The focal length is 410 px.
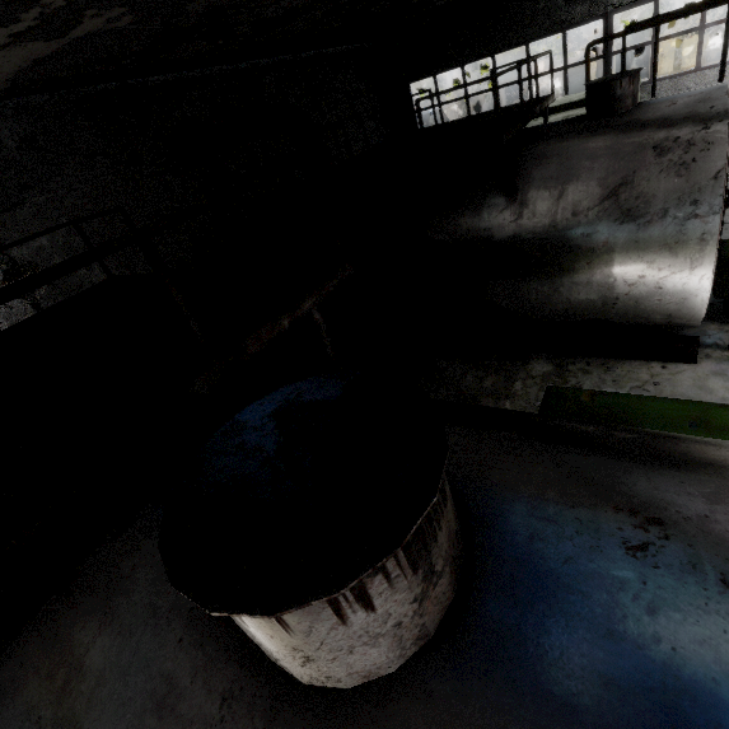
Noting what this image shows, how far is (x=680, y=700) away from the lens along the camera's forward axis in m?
0.83

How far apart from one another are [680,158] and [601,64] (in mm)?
19042

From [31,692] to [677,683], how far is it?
1.99m

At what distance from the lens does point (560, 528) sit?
121 cm

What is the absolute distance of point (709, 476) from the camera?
1315 millimetres

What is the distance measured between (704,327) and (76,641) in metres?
9.07

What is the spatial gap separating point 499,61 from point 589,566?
30.0m

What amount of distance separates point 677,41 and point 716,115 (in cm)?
3520

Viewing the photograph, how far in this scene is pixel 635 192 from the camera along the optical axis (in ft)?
17.6

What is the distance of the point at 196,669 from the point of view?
49.6 inches

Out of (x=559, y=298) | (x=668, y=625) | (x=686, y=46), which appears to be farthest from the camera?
(x=686, y=46)

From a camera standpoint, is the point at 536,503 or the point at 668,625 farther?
the point at 536,503

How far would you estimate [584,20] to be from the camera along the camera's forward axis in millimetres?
13804

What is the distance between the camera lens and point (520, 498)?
1.35 meters

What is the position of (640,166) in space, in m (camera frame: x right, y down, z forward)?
(3.77, -2.71, 5.33)

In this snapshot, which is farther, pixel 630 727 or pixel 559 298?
pixel 559 298

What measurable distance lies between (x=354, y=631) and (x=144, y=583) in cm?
102

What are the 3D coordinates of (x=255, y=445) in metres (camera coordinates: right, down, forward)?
(-0.32, 0.24, 1.22)

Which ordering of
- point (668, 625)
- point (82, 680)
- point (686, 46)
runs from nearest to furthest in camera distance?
point (668, 625)
point (82, 680)
point (686, 46)

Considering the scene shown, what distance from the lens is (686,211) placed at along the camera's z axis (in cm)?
509

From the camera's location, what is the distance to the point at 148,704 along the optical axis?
1265 millimetres

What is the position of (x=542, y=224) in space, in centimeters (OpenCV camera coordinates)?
(276, -216, 611)
